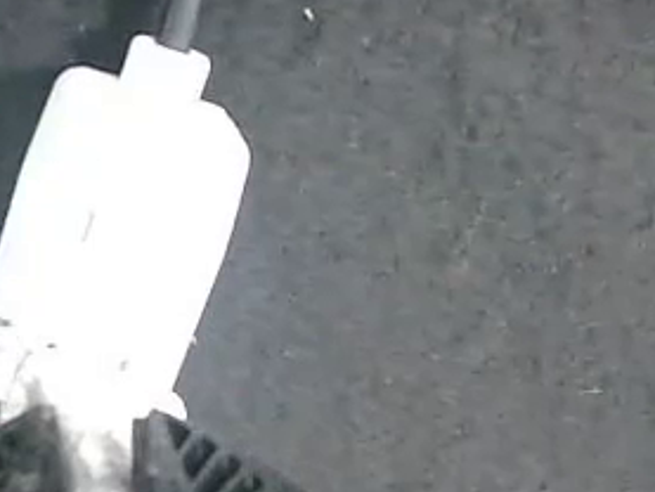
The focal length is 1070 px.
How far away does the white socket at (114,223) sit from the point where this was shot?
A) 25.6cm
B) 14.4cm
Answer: B
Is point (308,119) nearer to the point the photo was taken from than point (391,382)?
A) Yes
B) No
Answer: A
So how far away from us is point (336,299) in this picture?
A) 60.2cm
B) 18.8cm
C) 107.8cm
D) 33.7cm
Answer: B
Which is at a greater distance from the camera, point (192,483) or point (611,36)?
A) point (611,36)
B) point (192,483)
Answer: A
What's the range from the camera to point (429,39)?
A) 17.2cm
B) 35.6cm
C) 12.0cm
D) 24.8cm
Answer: A
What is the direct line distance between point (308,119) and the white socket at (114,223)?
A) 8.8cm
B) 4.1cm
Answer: B
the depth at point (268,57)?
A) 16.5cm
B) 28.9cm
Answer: A
